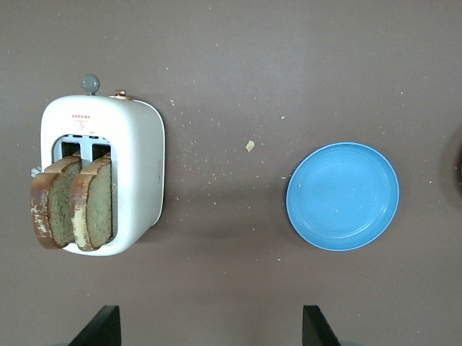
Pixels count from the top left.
Query: Tell me how wide the plate near (344, 189) is.
Result: 198 mm
Query: the depth at the plate near (344, 189)?
Result: 563 mm
Query: Camera distance of the slice near (50, 189)?
Result: 350 mm
